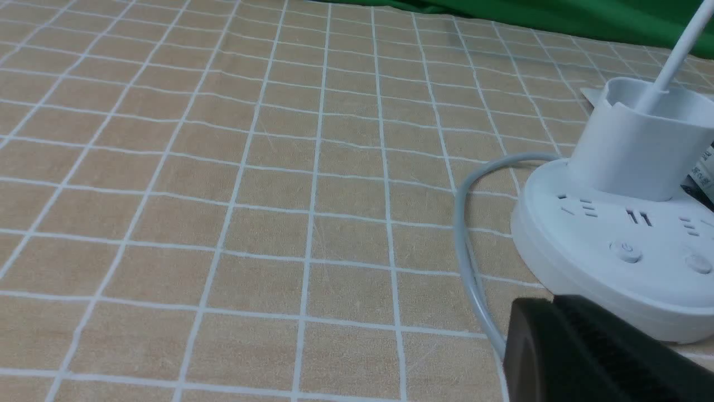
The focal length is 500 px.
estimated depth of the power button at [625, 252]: 27.9 centimetres
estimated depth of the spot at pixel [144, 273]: 26.9 centimetres
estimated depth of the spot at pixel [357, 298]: 27.5 centimetres
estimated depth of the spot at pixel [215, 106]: 40.3 centimetres
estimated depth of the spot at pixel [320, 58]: 49.5 centimetres
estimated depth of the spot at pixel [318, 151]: 37.6 centimetres
